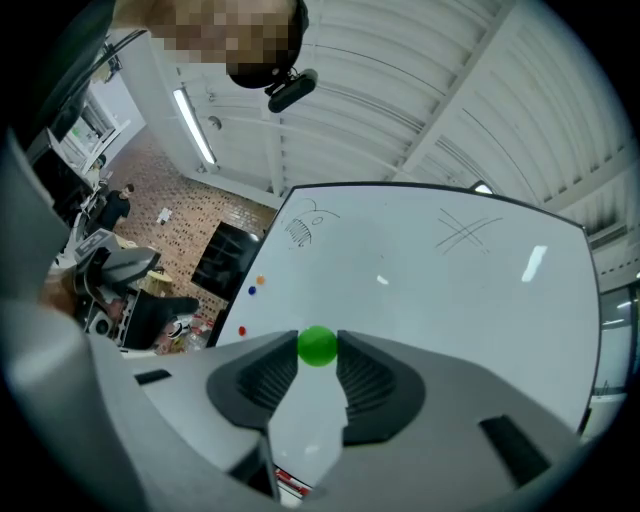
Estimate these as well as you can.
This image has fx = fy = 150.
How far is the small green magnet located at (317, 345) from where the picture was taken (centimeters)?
around 10.3 cm
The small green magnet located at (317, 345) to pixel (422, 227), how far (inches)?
around 14.5 in
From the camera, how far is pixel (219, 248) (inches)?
around 56.0 in
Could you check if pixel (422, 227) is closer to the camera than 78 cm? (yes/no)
yes
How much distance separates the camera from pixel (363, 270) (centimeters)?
around 34.4 cm
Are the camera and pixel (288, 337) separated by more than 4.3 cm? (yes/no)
yes
